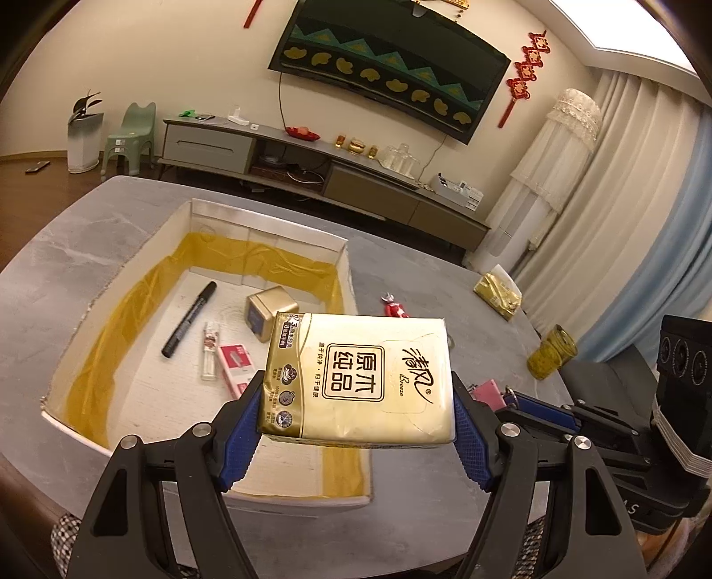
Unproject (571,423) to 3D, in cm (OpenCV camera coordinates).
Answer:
(13.6, 7.7, 12.0)

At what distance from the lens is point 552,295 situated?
5.229 ft

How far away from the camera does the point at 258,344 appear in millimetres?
326

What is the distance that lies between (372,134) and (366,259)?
1.448 metres

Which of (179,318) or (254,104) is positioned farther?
(254,104)

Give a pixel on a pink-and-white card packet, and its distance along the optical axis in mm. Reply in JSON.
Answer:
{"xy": [236, 363], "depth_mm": 272}

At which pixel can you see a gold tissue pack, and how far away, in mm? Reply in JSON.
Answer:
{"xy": [361, 378], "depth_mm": 98}

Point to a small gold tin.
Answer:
(269, 312)

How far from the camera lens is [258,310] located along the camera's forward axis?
309mm

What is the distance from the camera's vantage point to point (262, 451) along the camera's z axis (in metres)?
0.232

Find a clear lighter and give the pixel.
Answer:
(211, 349)

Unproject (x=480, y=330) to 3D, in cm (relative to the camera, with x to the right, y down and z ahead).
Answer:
(27.8, 6.3, 56.3)

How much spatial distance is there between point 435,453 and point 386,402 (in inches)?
10.80

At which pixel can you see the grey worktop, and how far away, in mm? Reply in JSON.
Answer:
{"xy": [422, 276], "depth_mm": 636}

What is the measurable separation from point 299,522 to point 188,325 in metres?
0.253

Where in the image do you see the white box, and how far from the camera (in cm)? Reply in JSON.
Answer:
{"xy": [133, 262], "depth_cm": 18.9}

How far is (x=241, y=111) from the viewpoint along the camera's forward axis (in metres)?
1.376

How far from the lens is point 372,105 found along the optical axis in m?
1.459

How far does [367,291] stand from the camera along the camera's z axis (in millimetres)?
501

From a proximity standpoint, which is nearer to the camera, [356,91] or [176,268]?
[176,268]

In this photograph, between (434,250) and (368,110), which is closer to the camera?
(368,110)

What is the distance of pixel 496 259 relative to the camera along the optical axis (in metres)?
1.829

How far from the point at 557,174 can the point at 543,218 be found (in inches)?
13.92
